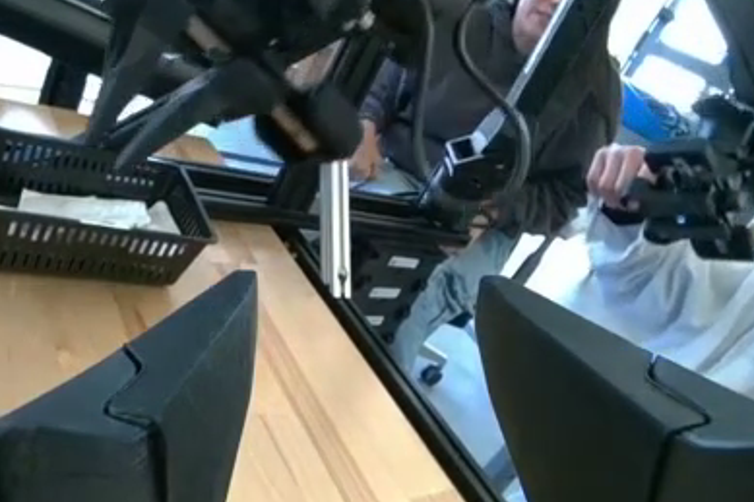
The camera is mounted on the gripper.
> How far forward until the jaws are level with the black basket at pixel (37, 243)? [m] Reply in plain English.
Measured along the approach axis, the fingertips are short of the black basket at pixel (37, 243) by 0.263 meters.
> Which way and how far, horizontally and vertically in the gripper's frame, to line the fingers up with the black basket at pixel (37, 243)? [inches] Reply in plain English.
The sideways and vertical offset from the gripper's axis to the black basket at pixel (37, 243) is 7.2 inches left and 4.4 inches down.
